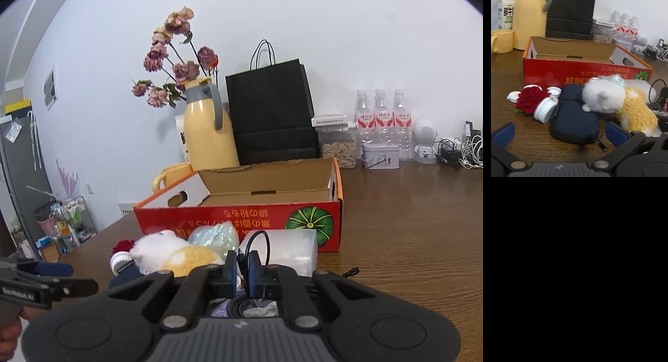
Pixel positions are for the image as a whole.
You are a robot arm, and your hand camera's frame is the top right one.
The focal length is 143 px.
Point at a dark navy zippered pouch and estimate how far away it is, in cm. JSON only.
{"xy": [574, 115], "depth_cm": 21.1}
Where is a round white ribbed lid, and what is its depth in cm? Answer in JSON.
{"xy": [545, 110], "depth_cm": 20.7}
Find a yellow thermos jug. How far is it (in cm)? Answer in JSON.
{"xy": [529, 12], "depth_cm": 46.5}
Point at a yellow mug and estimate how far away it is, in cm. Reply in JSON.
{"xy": [501, 41], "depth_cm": 47.1}
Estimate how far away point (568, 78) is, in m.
0.300
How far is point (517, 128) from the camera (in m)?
0.213
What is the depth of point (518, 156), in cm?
16.9
